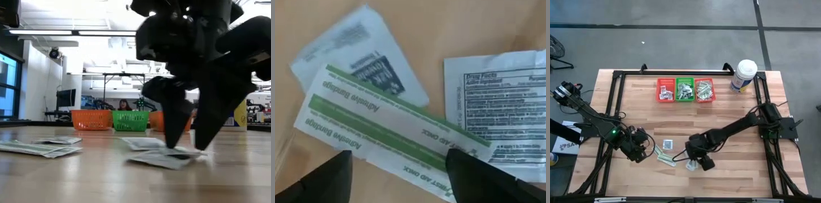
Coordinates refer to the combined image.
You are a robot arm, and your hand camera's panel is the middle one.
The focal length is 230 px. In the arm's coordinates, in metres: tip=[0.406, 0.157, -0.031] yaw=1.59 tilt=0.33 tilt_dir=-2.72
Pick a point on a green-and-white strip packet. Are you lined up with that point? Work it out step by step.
Green-and-white strip packet: pixel (384, 137)
Going straight down, the gripper lands at: (405, 156)
Gap right in the image: about -0.010 m
Gap up in the image: about 0.009 m
Image right, in the arm's axes = (cos(yaw), sin(yaw)) = (cos(1.59), sin(1.59)) = (-0.019, 1.000)
Image up, in the arm's axes = (-sin(yaw), cos(yaw)) = (-1.000, -0.019)
Move = gap right * image right + gap up * image up = -0.010 * (-0.019, 1.000) + 0.009 * (-1.000, -0.019) = (-0.009, -0.010) m
New position = tip + move = (0.406, 0.157) + (-0.009, -0.010) = (0.397, 0.147) m
Distance to move = sqrt((-0.009)^2 + (-0.010)^2) = 0.013 m
Lined up (within 0.02 m)? 0.013 < 0.02, so yes
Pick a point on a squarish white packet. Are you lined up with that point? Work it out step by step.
Squarish white packet: pixel (363, 50)
Going straight down, the gripper lands at: (405, 156)
Gap right in the image: about -0.020 m
Gap up in the image: about 0.050 m
Image right, in the arm's axes = (cos(yaw), sin(yaw)) = (cos(1.59), sin(1.59)) = (-0.019, 1.000)
Image up, in the arm's axes = (-sin(yaw), cos(yaw)) = (-1.000, -0.019)
Move = gap right * image right + gap up * image up = -0.020 * (-0.019, 1.000) + 0.050 * (-1.000, -0.019) = (-0.050, -0.021) m
New position = tip + move = (0.406, 0.157) + (-0.050, -0.021) = (0.356, 0.136) m
Distance to move = sqrt((-0.050)^2 + (-0.021)^2) = 0.054 m
Lined up (within 0.02 m)? 0.054 >= 0.02, so no
